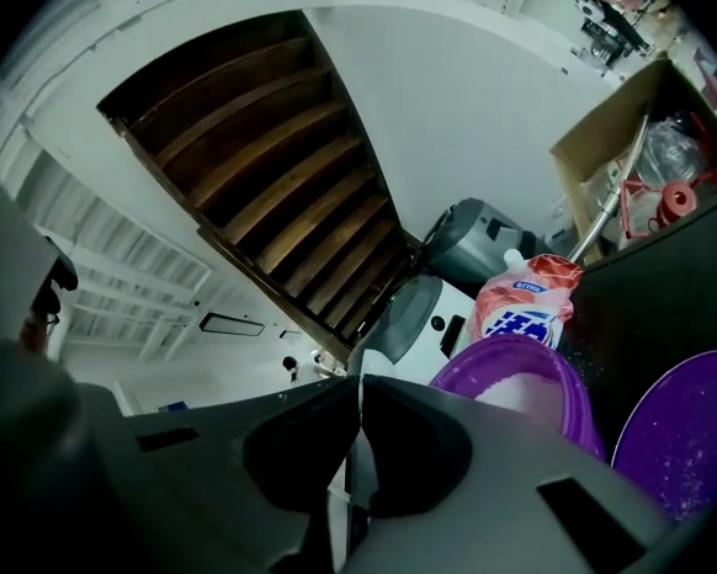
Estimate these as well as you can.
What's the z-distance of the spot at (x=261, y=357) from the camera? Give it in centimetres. about 314 centimetres
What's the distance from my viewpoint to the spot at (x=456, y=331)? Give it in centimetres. about 58 centimetres
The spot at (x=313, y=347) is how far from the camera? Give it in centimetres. about 484 centimetres
